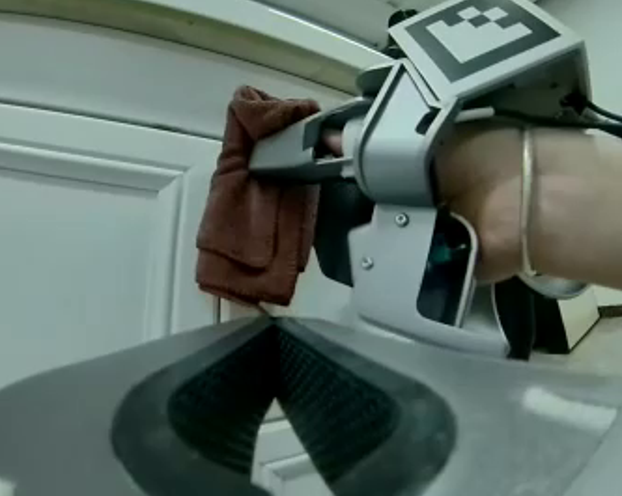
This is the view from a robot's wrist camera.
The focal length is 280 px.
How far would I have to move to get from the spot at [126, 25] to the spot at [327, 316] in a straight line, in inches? Estimated: 13 in.
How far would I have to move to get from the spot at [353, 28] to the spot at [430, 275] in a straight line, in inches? Estimated: 104 in.
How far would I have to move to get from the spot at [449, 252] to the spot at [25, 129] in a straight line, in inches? Estimated: 11 in.
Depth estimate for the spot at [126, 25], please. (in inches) Approximately 6 in.
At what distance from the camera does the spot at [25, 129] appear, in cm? Its depth is about 13 cm.
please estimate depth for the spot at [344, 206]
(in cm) The depth is 17 cm.
